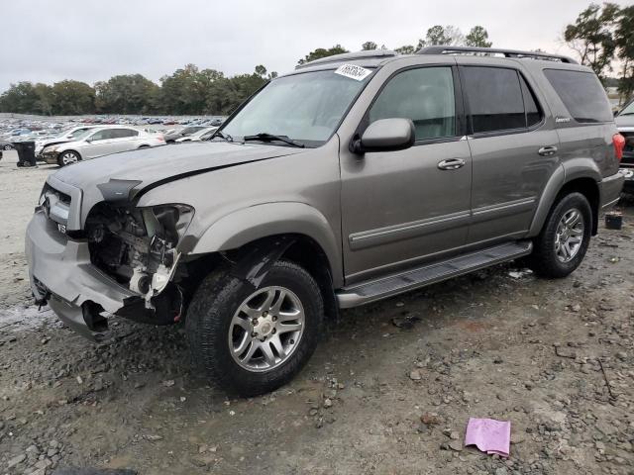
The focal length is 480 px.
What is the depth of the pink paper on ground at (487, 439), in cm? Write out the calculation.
Endpoints: (465, 433), (510, 440)
True span ≈ 23.0 cm
Span in the image = √((510 − 465)² + (440 − 433)²) = 46 px
Depth = focal length × true span / span in the image = 480 × 23.0 / 46 = 240.0 cm
